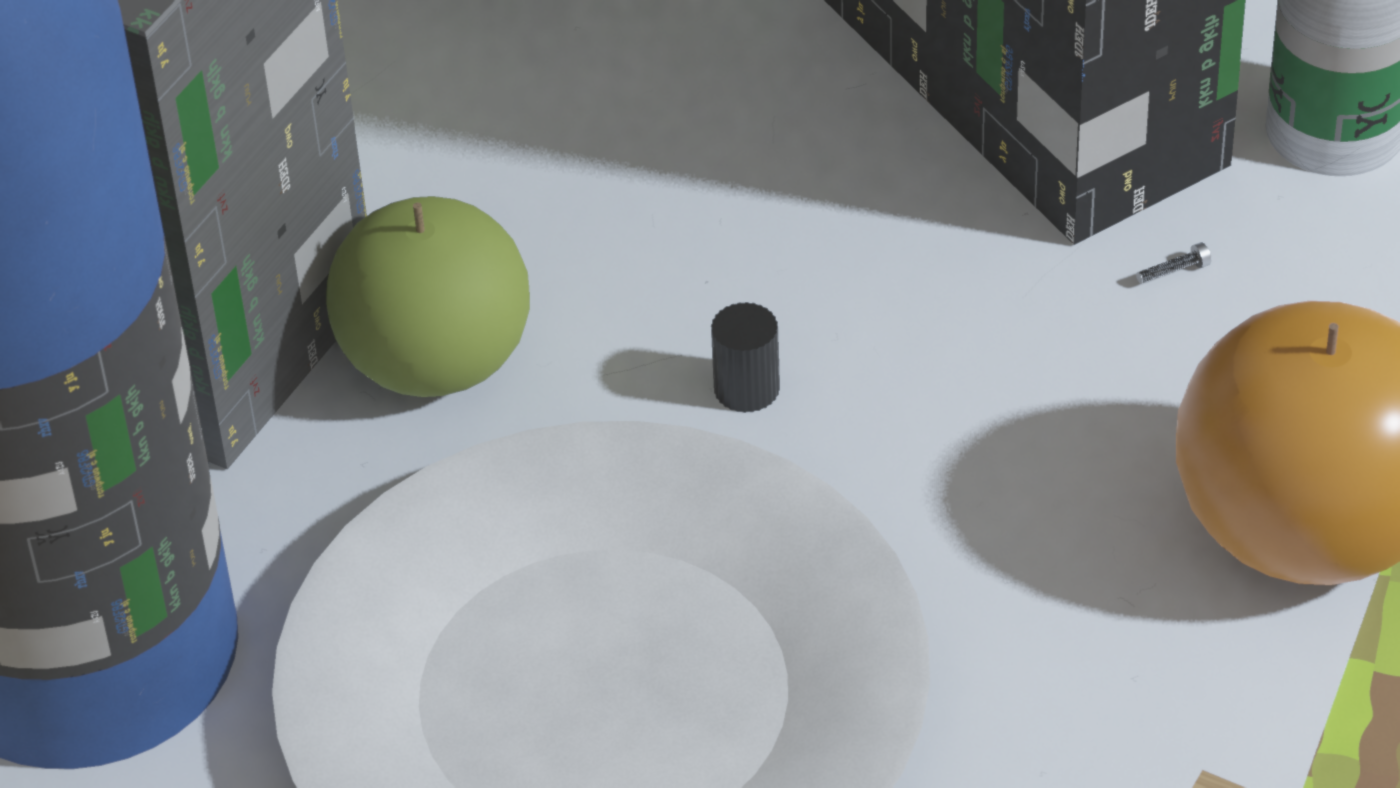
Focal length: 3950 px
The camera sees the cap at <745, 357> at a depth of 1.155 metres.
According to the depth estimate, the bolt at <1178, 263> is 1.201 metres from the camera.
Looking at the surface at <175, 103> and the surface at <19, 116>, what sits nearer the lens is the surface at <19, 116>.
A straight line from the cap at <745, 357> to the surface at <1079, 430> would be 0.101 metres long.
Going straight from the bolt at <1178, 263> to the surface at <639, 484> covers 0.186 metres.
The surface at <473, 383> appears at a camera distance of 1.165 metres.
